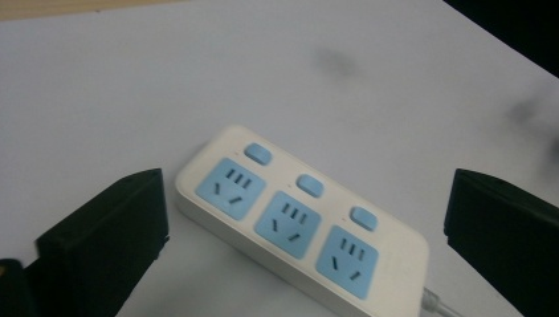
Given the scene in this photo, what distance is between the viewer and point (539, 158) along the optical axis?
340mm

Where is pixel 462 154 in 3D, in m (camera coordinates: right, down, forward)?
(0.197, -0.004, 0.307)

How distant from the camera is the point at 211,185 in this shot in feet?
0.59

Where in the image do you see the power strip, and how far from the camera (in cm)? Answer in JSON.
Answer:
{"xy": [300, 222], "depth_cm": 18.1}

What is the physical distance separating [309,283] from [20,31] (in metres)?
0.31

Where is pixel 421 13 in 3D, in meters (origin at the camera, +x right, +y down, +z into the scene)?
(0.246, -0.250, 0.495)

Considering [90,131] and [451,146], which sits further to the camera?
[451,146]

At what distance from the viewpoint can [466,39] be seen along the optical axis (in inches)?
19.05

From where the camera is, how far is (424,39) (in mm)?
442

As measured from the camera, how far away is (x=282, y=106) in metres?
0.28

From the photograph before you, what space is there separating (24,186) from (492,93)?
52.0 centimetres

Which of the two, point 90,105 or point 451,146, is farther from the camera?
point 451,146

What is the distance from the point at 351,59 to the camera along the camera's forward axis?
0.36 metres

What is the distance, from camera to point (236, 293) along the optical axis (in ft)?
0.58

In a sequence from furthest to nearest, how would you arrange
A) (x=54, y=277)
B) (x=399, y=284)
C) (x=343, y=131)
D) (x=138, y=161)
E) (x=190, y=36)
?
(x=190, y=36)
(x=343, y=131)
(x=138, y=161)
(x=399, y=284)
(x=54, y=277)

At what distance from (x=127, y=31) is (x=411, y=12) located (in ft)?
1.45

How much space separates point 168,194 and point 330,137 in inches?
5.93

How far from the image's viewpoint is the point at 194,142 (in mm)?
230
